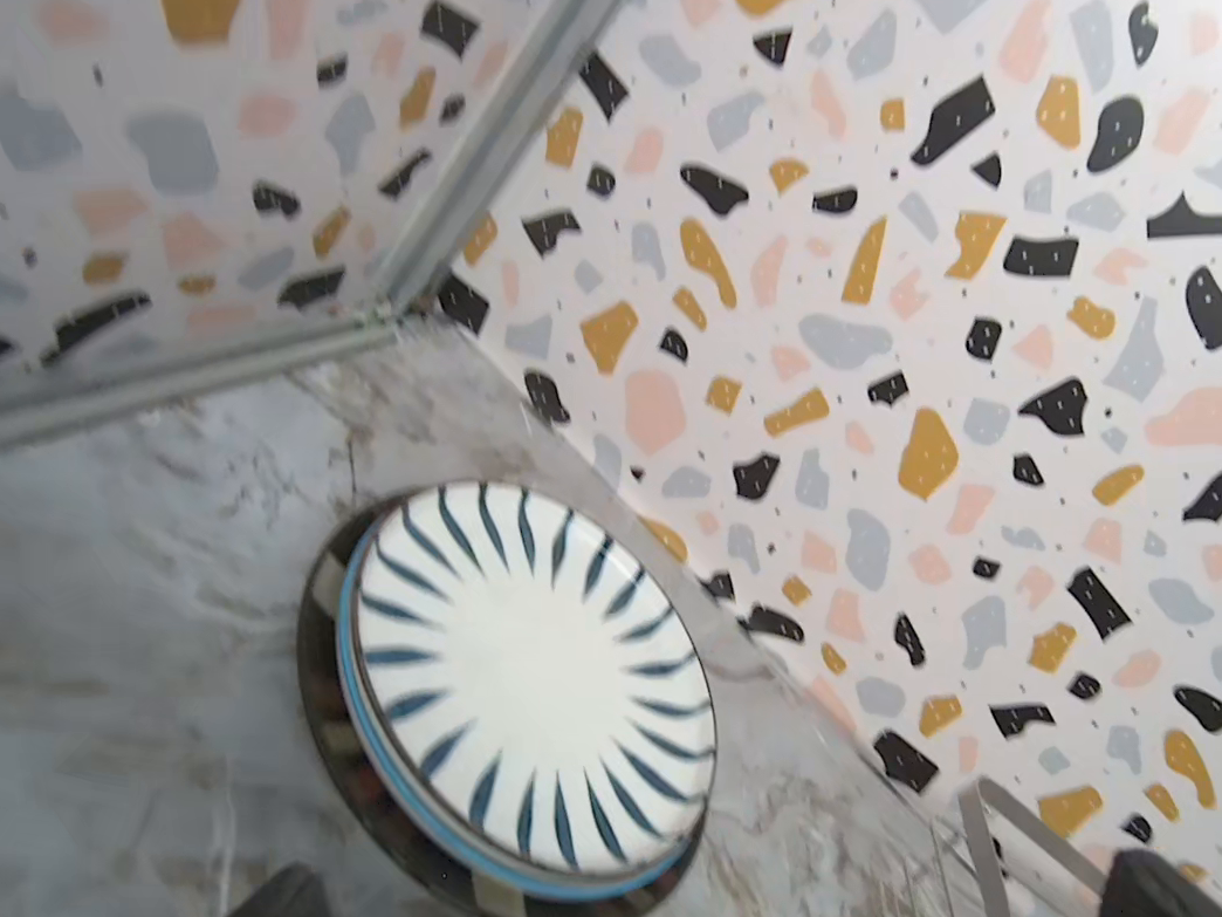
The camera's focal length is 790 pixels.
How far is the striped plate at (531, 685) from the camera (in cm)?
35.4
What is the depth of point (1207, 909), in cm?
8.2
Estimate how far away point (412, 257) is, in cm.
59.3
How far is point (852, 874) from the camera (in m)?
0.507
